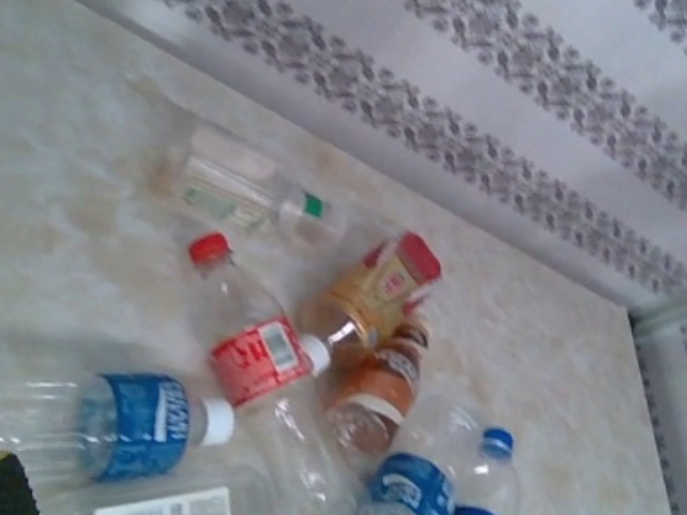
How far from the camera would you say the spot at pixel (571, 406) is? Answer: It's about 81.5 cm away.
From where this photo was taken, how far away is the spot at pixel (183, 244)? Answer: Estimated at 56.9 cm.
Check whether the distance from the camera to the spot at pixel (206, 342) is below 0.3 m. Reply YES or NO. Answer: NO
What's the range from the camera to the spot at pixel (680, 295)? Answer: It's roughly 100.0 cm from the lens.
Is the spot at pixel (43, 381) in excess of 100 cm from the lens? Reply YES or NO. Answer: NO
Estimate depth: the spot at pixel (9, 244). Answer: Roughly 47.9 cm from the viewpoint.
